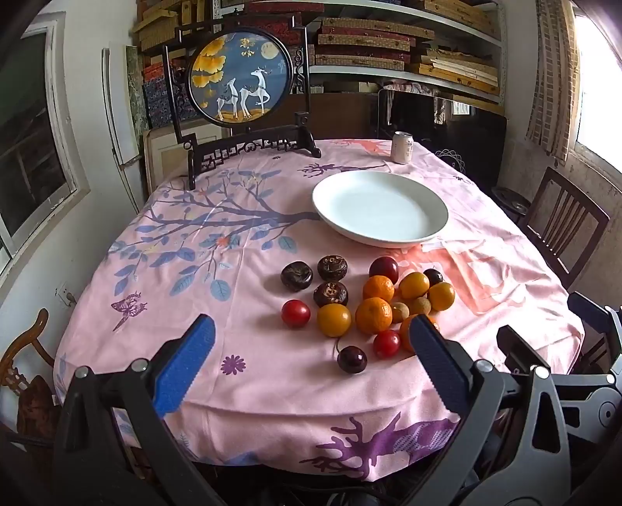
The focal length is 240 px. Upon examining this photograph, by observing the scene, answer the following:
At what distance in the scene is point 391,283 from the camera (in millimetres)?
268

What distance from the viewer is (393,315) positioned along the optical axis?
251 mm

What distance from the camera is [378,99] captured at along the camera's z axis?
1123 millimetres

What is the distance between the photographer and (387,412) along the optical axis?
6.46 inches

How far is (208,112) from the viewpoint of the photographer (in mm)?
521

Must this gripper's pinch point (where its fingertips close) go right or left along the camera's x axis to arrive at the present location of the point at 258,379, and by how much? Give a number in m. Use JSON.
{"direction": "left", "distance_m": 0.052}

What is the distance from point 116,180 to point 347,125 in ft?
4.74

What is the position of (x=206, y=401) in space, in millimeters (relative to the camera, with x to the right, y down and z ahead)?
(-97, 143, 173)

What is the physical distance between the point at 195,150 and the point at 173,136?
92.1cm

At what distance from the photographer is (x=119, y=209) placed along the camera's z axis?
3.666 feet

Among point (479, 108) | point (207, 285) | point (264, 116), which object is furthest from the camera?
point (479, 108)

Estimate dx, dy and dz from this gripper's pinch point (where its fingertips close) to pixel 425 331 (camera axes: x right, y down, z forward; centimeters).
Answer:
(5.1, 0.2, -3.8)

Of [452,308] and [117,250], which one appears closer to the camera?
[452,308]

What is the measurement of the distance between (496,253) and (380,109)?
111.4 cm

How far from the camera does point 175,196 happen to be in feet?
1.75

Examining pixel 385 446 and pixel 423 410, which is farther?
pixel 423 410

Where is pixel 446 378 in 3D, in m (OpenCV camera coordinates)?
(0.050, 0.049, 0.068)

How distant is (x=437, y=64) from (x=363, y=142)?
3.027 ft

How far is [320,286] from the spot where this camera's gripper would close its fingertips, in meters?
0.16

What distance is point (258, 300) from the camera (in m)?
0.29

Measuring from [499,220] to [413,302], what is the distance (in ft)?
1.12

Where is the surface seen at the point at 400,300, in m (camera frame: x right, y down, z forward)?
(0.113, 0.068, 0.282)

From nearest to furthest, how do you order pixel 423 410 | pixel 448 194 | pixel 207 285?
pixel 423 410
pixel 207 285
pixel 448 194

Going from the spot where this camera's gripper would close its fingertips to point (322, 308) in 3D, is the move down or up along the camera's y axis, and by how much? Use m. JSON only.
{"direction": "down", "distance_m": 0.032}

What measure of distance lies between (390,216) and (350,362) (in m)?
0.29

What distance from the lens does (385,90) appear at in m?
1.06
